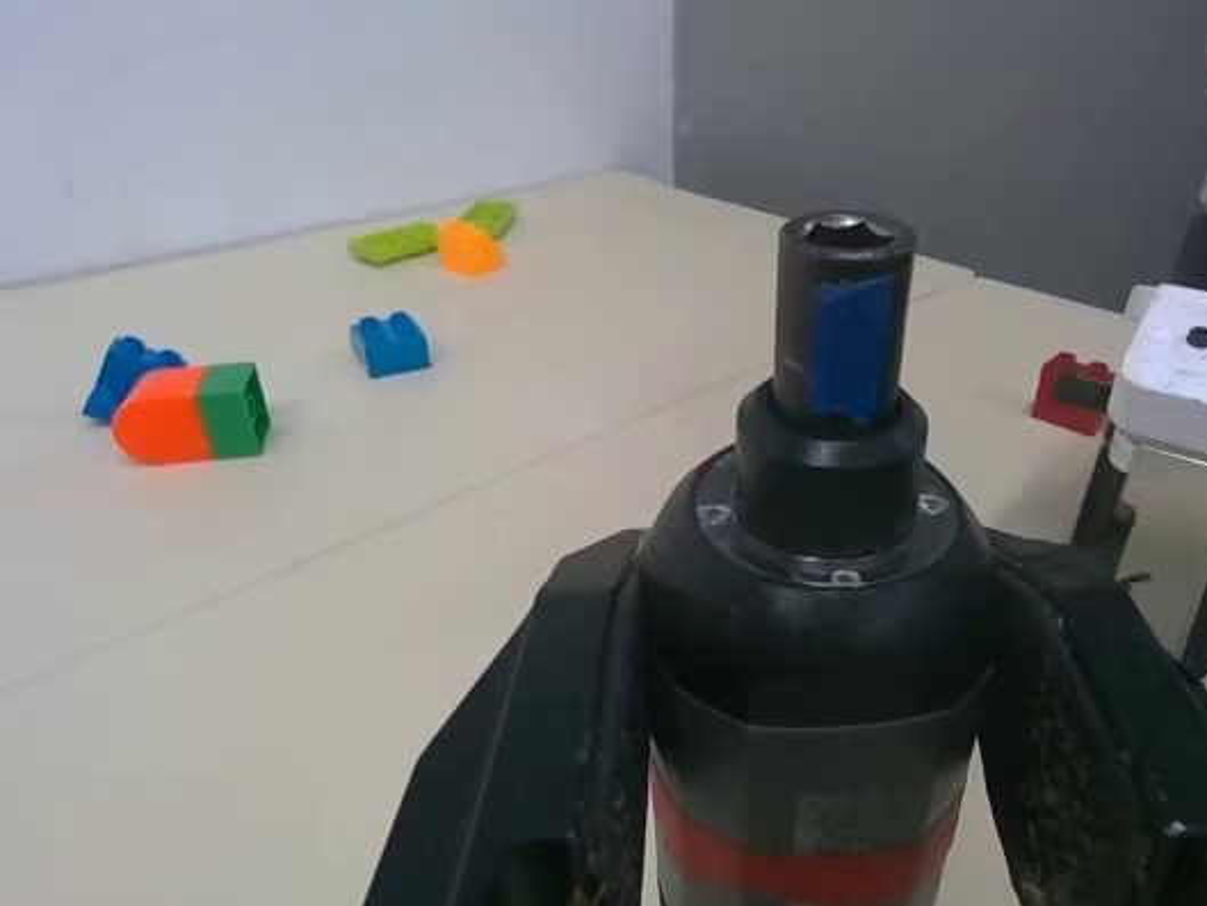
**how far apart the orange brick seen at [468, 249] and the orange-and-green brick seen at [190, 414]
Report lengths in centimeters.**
25.0 cm.

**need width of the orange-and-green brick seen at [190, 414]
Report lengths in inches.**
1.5 in.

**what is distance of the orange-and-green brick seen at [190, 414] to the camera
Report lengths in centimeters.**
35.6 cm.

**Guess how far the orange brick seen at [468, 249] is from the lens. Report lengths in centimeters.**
57.0 cm.

